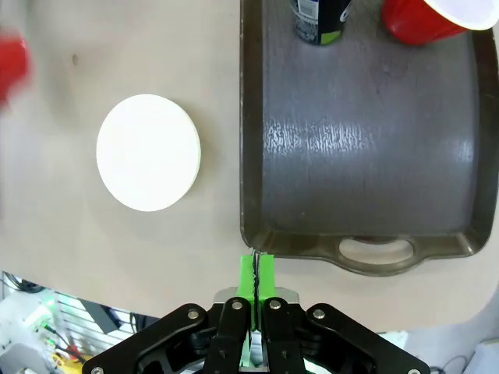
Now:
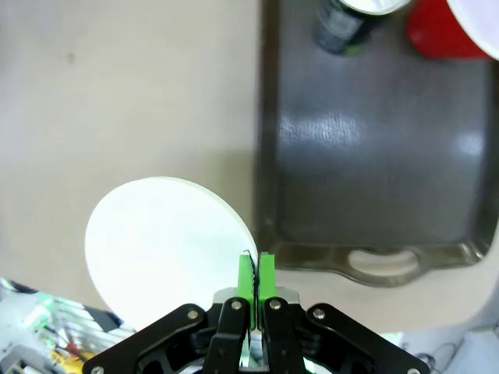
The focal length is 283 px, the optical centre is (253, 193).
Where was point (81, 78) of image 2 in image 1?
[84, 77]
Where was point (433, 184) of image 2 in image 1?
[423, 169]
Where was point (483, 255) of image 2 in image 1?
[482, 245]
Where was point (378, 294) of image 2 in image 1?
[372, 287]
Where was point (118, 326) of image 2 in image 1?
[117, 328]
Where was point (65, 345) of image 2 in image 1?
[65, 346]
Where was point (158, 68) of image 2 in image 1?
[153, 65]
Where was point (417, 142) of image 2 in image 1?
[402, 127]
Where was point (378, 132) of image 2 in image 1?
[362, 117]
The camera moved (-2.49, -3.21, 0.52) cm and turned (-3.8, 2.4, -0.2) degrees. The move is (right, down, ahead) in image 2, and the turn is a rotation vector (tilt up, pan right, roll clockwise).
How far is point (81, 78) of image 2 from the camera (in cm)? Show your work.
In image 1: (84, 77)
Lens distortion: too large to triangulate
Depth ~ 27.2 cm
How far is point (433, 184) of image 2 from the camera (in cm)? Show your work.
In image 1: (423, 169)
Lens distortion: too large to triangulate
Depth ~ 25.9 cm
